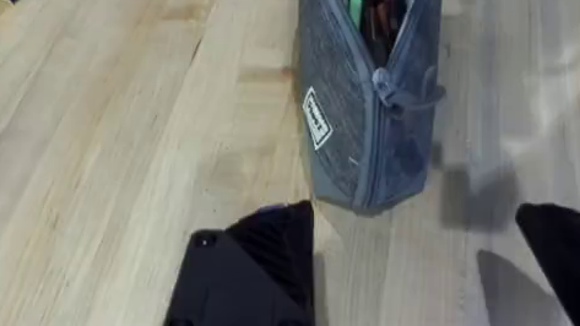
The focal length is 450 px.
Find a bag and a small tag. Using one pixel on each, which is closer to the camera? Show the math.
Bag: at (369, 104), depth ≈ 23.9 cm
Small tag: at (320, 126), depth ≈ 28.2 cm
Depths: 23.9 < 28.2
Answer: bag
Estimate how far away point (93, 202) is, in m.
0.33
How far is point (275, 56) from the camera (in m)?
0.37
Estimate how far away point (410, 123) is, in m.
0.26
